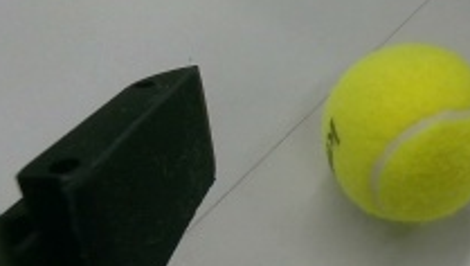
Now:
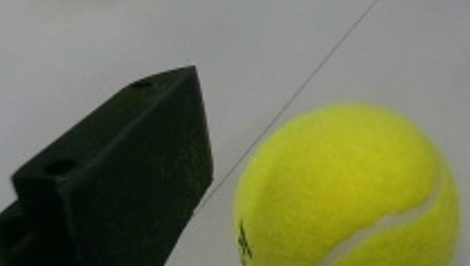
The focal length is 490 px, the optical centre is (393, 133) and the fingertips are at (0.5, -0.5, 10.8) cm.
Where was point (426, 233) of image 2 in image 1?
out of view
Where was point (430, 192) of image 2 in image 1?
out of view
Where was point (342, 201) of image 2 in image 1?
[413, 96]
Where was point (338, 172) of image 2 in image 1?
[410, 77]
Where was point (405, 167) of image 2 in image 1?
[460, 80]
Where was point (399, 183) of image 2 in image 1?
[455, 89]
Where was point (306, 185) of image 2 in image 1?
[386, 85]
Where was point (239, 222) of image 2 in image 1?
[329, 121]
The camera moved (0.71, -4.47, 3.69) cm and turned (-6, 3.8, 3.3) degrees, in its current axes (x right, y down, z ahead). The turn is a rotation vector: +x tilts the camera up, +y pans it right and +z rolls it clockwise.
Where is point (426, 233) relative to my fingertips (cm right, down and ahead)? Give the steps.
Match in image 1: out of view, so can't triangulate
Depth: about 12.5 cm
Right of the camera = (x - centre x) * depth / focal length = (426 - 393) * 12.5 / 490 = 0.8 cm
Down from the camera = (y - centre y) * depth / focal length = (233 - 133) * 12.5 / 490 = 2.6 cm
From the fingertips = (right, down, depth) - fingertips = (0.8, 2.6, 12.5) - (0.5, -0.5, 10.8) = (0.3, 3.1, 1.7) cm
Is that point where the fingertips would close? no
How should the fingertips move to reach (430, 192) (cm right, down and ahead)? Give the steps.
Match in image 1: out of view, so can't triangulate
Depth: about 12.8 cm
Right of the camera = (x - centre x) * depth / focal length = (430 - 393) * 12.8 / 490 = 1.0 cm
Down from the camera = (y - centre y) * depth / focal length = (192 - 133) * 12.8 / 490 = 1.5 cm
From the fingertips = (right, down, depth) - fingertips = (1.0, 1.5, 12.8) - (0.5, -0.5, 10.8) = (0.5, 2.0, 2.0) cm
Is that point where the fingertips would close? no
